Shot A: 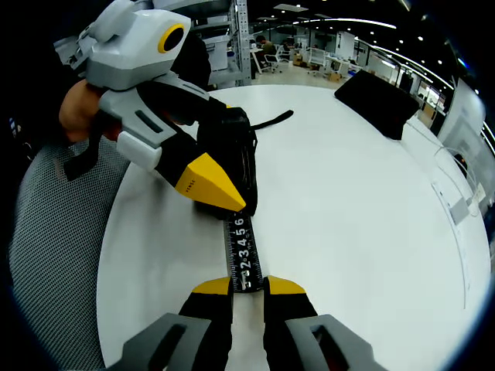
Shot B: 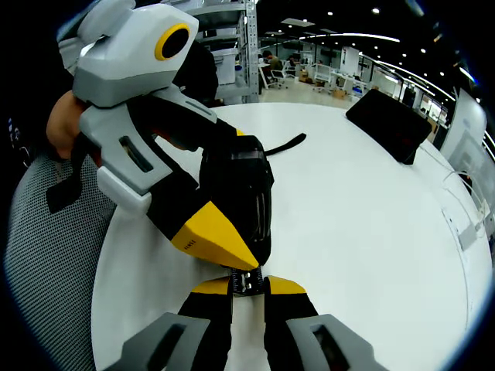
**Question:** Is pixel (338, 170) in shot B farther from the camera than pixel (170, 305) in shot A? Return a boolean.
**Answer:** True

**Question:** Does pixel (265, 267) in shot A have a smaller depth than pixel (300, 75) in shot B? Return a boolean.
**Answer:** True

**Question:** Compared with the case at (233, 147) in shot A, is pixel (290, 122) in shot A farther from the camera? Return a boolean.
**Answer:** True

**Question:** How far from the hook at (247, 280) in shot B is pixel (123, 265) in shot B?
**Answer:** 14.4 cm.

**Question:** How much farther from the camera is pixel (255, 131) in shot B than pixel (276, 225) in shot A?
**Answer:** 14.7 cm.

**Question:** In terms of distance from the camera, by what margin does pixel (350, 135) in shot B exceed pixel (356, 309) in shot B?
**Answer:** 19.6 cm.

